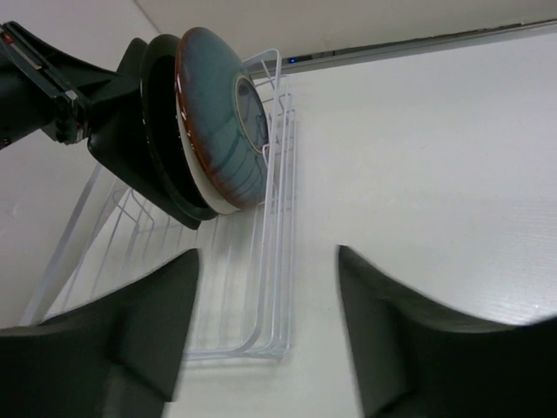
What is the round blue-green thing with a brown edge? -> A plate
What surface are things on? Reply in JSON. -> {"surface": "white tabletop"}
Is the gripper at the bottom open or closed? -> The gripper is open.
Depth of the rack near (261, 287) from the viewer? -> Approximately 397 millimeters.
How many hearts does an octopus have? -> Three hearts
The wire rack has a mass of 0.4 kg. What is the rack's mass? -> The rack's mass is 0.4 kg.
